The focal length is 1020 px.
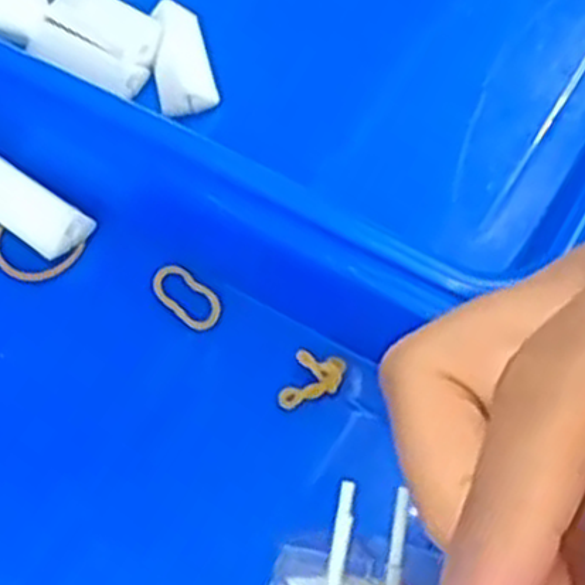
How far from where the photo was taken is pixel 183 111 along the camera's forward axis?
36.2cm

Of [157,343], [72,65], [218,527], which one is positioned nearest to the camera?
[218,527]

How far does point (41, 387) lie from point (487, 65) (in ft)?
0.634

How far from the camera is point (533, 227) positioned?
0.329 metres

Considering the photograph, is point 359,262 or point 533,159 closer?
point 359,262

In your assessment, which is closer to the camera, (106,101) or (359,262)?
(359,262)

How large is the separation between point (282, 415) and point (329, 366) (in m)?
0.020

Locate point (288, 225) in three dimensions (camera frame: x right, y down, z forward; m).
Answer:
(-0.001, -0.020, 0.308)

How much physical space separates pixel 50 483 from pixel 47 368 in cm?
3.7

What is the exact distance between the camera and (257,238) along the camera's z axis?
309mm

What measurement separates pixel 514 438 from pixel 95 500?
6.59 inches

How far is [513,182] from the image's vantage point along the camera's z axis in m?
0.341

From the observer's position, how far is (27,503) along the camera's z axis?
293 mm

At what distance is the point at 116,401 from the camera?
307 millimetres

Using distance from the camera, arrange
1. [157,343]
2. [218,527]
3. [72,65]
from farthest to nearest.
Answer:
[72,65]
[157,343]
[218,527]

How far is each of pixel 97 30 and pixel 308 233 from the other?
128 mm

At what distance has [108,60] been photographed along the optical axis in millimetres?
363

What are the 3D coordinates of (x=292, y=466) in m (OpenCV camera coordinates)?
(0.000, 0.048, 0.293)

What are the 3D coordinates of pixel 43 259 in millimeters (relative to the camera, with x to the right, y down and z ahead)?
(-81, -11, 331)

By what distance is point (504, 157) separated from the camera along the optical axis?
1.136ft

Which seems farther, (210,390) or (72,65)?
(72,65)

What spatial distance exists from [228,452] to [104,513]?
0.038 metres

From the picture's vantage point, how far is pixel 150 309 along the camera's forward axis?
322 mm
